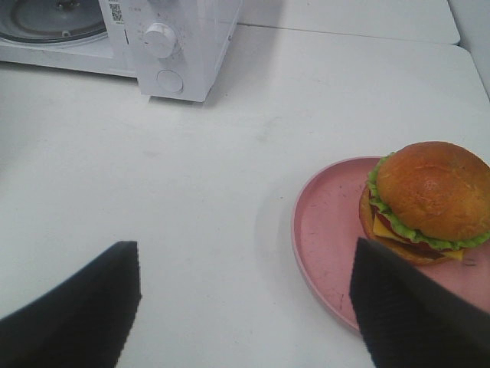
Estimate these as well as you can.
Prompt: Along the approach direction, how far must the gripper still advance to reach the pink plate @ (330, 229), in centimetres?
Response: 25.7 centimetres

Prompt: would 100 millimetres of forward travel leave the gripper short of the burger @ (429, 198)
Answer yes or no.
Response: Yes

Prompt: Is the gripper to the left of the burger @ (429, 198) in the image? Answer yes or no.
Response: Yes

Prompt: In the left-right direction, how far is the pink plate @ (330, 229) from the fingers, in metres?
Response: Right by 0.097 metres

